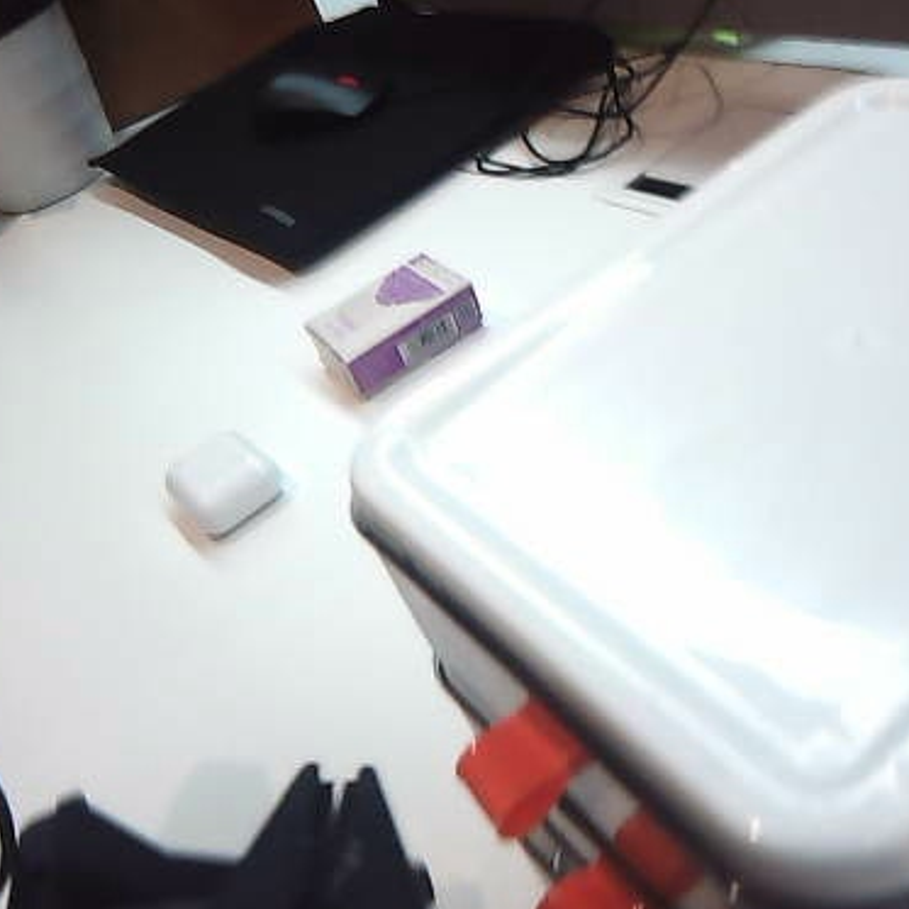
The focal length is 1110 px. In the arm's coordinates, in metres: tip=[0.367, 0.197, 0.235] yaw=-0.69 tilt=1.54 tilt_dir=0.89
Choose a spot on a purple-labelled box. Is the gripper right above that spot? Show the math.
Purple-labelled box: pixel (396, 327)
Where the gripper would land: below the picture
Error right in the picture ≈ -0.074 m
Error up in the picture ≈ 0.390 m
Picture right, in the arm's axes = (cos(yaw), sin(yaw)) = (cos(-0.69), sin(-0.69)) = (0.771, -0.637)
Picture up, in the arm's axes = (-sin(yaw), cos(yaw)) = (0.637, 0.771)
Move = error right · picture right + error up · picture up = -0.074 · (0.771, -0.637) + 0.390 · (0.637, 0.771) = (0.191, 0.348) m
Goal = tip + move = (0.367, 0.197) + (0.191, 0.348) = (0.558, 0.545) m
Distance to move = √(0.191² + 0.348²) = 0.397 m
Lined up (within 0.02 m)? 0.397 ≥ 0.02, so no
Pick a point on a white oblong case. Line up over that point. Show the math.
White oblong case: pixel (225, 483)
Where the gripper would land: below the picture
Error right in the picture ≈ -0.153 m
Error up in the picture ≈ 0.317 m
Picture right, in the arm's axes = (cos(yaw), sin(yaw)) = (cos(-0.69), sin(-0.69)) = (0.771, -0.637)
Picture up, in the arm's axes = (-sin(yaw), cos(yaw)) = (0.637, 0.771)
Move = error right · picture right + error up · picture up = -0.153 · (0.771, -0.637) + 0.317 · (0.637, 0.771) = (0.084, 0.342) m
Goal = tip + move = (0.367, 0.197) + (0.084, 0.342) = (0.451, 0.539) m
Distance to move = √(0.084² + 0.342²) = 0.352 m
Already lined up (within 0.02 m)? 0.352 ≥ 0.02, so no
